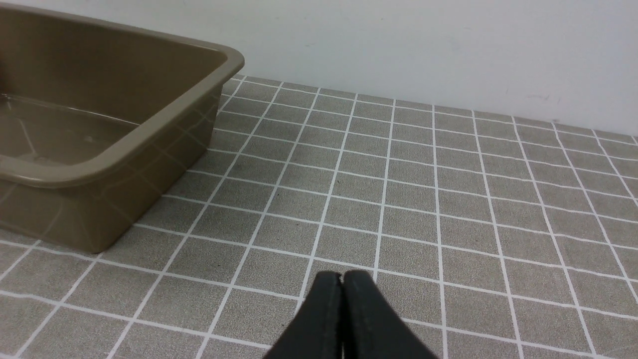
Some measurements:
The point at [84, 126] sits 446 millimeters from the camera.
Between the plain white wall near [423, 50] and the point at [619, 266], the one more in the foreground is the point at [619, 266].
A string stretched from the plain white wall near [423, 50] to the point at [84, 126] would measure 375 millimeters.
